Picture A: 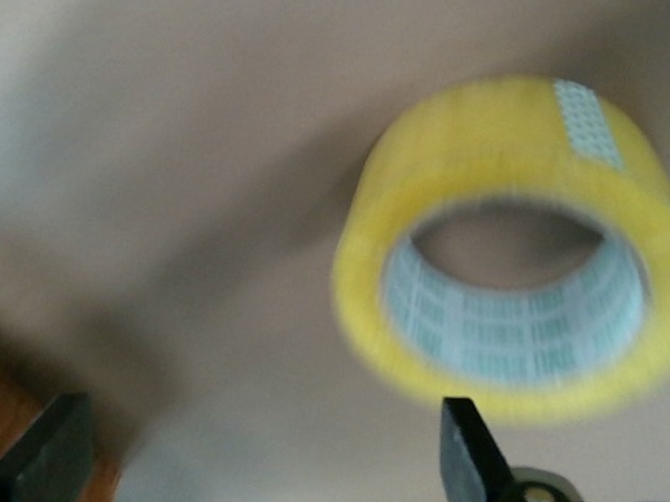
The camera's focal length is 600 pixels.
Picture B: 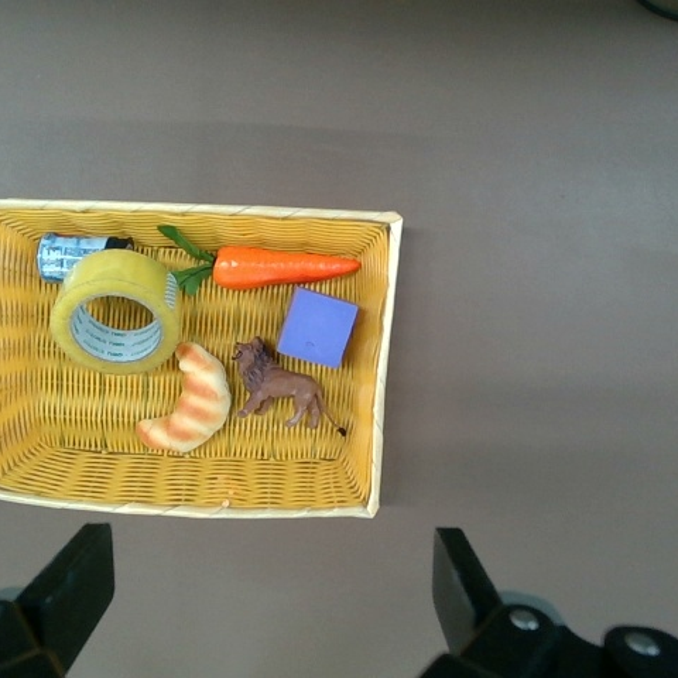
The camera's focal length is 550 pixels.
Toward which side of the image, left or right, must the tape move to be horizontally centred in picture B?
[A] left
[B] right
B
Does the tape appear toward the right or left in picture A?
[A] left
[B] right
B
